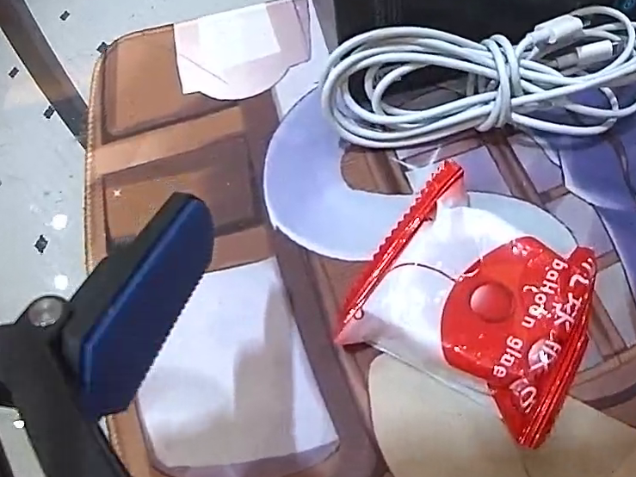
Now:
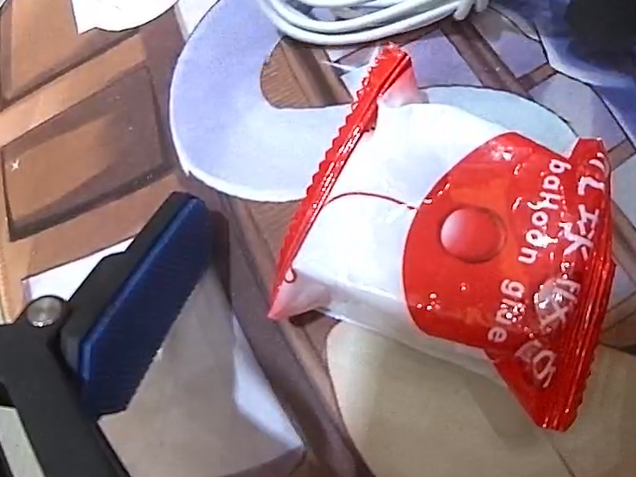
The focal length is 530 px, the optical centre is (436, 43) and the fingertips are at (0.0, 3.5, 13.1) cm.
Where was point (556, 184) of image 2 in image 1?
[555, 276]
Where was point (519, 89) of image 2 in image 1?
[539, 201]
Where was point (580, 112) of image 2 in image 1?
[581, 225]
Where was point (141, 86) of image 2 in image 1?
[239, 151]
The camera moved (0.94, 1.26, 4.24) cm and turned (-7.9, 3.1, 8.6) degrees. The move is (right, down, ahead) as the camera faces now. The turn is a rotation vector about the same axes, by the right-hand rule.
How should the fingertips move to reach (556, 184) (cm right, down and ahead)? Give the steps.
Match in image 1: (555, 276)
Lens distortion: too large to triangulate
Depth: about 9.4 cm
Right of the camera = (x - centre x) * depth / focal length = (556 - 436) * 9.4 / 530 = 2.1 cm
Down from the camera = (y - centre y) * depth / focal length = (184 - 43) * 9.4 / 530 = 2.5 cm
From the fingertips = (right, down, depth) - fingertips = (2.1, 2.5, 9.4) - (0.0, 3.5, 13.1) = (2.1, -1.0, -3.7) cm
Between the fingers? no
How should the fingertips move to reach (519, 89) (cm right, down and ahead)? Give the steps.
Match in image 1: (539, 201)
Lens distortion: too large to triangulate
Depth: about 13.4 cm
Right of the camera = (x - centre x) * depth / focal length = (519 - 436) * 13.4 / 530 = 2.1 cm
Down from the camera = (y - centre y) * depth / focal length = (89 - 43) * 13.4 / 530 = 1.2 cm
From the fingertips = (right, down, depth) - fingertips = (2.1, 1.2, 13.4) - (0.0, 3.5, 13.1) = (2.1, -2.3, 0.3) cm
Between the fingers? no
